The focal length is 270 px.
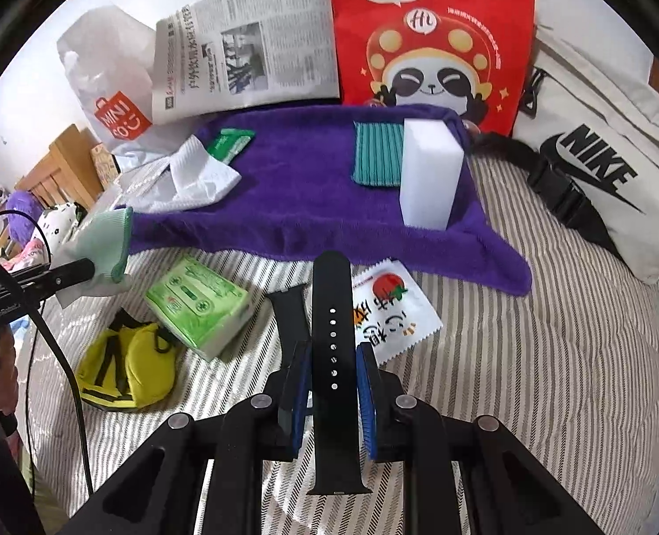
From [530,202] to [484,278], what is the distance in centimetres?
14.2

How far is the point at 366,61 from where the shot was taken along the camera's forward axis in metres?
0.253

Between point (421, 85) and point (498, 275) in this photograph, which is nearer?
point (498, 275)

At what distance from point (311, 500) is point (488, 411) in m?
0.121

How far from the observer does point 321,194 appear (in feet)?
0.810

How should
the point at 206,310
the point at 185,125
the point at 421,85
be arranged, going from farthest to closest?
the point at 185,125, the point at 421,85, the point at 206,310

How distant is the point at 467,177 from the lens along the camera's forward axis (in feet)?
0.662

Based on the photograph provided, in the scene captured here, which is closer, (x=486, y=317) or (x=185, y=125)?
(x=486, y=317)

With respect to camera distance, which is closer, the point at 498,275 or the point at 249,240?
the point at 498,275

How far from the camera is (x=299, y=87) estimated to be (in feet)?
0.977

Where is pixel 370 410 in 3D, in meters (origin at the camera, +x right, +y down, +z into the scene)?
(0.013, 0.045, 0.077)

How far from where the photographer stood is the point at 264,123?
1.073 ft

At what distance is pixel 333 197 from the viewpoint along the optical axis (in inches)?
9.54

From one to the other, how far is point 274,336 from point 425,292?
11.0 centimetres

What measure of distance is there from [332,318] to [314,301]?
0.013 m

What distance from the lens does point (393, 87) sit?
10.56 inches

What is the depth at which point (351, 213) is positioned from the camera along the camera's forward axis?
22.8cm

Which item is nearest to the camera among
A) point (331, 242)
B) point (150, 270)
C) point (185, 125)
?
point (331, 242)

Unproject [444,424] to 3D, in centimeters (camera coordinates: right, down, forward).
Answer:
(3.3, 4.5, 6.4)

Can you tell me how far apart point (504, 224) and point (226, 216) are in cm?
24.5

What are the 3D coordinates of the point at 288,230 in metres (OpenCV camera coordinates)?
(-0.029, -0.027, 0.193)

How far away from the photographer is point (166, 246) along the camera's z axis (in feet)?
0.805

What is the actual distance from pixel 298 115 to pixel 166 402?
34.6 cm
